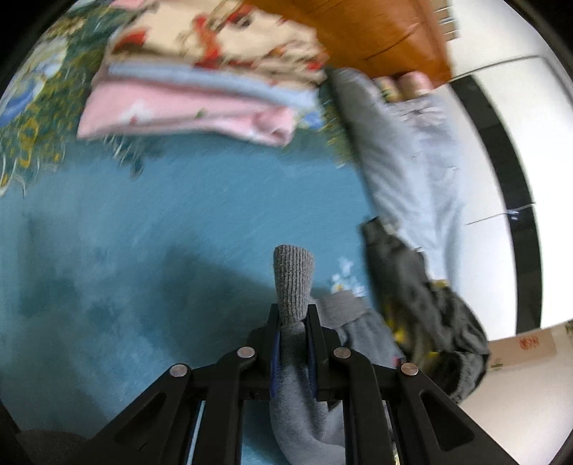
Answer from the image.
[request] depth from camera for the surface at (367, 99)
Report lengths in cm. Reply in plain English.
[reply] 43 cm or so.
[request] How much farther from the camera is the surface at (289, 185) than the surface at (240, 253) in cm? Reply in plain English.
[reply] 8 cm behind.
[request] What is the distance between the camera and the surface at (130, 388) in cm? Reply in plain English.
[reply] About 11 cm.
